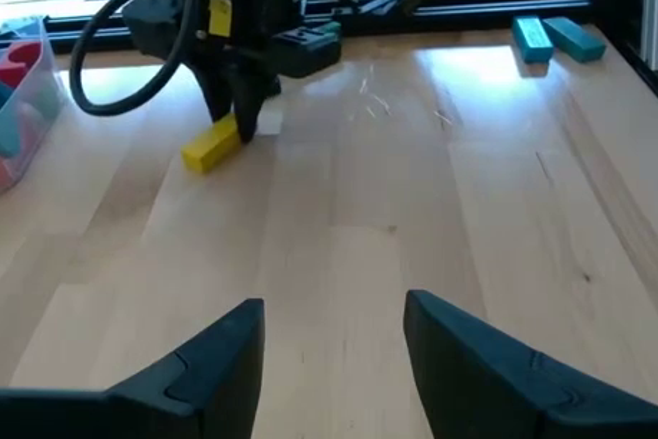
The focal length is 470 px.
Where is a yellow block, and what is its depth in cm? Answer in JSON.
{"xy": [217, 144], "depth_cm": 39.3}
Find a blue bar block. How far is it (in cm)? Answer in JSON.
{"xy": [574, 39], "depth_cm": 45.2}
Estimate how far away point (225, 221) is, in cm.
35.0
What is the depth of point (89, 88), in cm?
51.9
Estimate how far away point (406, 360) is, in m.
0.259
